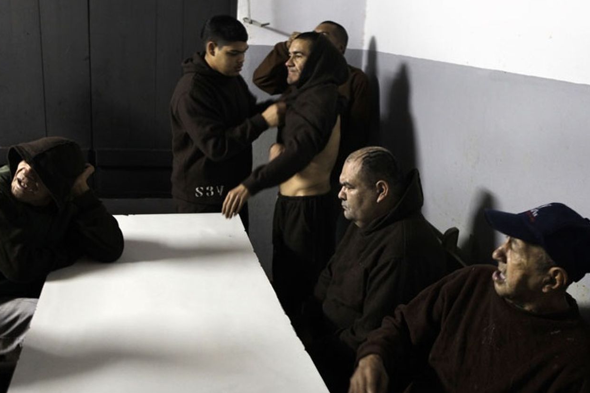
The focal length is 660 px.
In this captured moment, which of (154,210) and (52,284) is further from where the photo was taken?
(154,210)

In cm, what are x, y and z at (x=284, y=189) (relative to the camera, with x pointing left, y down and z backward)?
(4, -2, -230)

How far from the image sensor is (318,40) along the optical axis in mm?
2183

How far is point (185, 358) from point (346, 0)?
1.97 metres

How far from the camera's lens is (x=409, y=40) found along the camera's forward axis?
87.1 inches

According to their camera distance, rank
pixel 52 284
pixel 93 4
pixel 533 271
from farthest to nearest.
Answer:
pixel 93 4 > pixel 52 284 > pixel 533 271

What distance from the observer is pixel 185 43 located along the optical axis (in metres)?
2.98

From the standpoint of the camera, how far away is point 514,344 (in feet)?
3.72

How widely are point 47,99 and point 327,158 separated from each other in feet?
4.61

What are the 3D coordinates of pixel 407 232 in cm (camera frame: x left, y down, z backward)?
(-26, 8, -153)

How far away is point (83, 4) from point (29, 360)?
2.04m

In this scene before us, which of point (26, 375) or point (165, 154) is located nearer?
point (26, 375)

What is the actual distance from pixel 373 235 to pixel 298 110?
29.0 inches

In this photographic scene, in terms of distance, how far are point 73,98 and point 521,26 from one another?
6.91 ft

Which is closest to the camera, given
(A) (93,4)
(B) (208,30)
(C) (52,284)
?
(C) (52,284)

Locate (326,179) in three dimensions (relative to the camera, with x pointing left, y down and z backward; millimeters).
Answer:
(-110, -60, -2300)

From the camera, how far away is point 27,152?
1.49 meters

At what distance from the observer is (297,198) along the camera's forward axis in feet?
7.42

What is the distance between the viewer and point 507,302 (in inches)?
45.6

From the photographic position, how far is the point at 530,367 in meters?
1.10

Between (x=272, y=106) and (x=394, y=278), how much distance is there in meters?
0.95

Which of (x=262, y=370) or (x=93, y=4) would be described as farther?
(x=93, y=4)

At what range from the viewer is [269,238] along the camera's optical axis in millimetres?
3064
